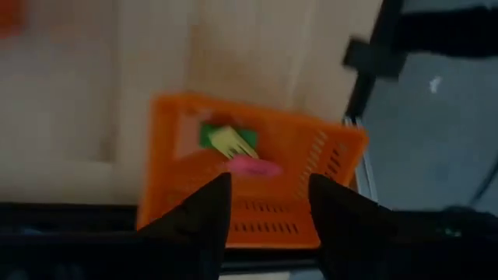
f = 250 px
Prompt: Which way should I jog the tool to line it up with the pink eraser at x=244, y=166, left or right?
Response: Left

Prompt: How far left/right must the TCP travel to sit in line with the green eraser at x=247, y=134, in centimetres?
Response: Left by 1.3 centimetres

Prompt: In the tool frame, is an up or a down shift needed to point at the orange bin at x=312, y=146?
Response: Down

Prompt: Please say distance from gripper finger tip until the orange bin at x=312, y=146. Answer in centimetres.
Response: 13.5 centimetres

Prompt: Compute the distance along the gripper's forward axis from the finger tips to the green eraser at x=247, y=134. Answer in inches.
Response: 4.7 inches

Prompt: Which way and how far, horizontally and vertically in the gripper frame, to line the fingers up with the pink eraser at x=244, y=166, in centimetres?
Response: Left by 1.6 centimetres and down by 4.1 centimetres

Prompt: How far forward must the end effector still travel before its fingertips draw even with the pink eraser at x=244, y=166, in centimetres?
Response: 10.6 centimetres

